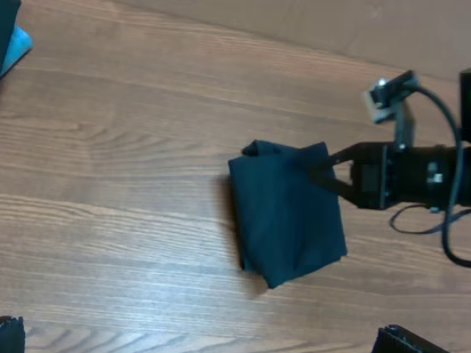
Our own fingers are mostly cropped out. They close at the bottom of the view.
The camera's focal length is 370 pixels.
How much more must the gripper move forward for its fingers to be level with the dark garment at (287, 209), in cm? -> 39.4
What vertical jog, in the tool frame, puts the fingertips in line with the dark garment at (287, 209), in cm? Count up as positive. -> -16.0
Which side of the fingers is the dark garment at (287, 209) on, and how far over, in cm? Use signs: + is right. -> 12.0
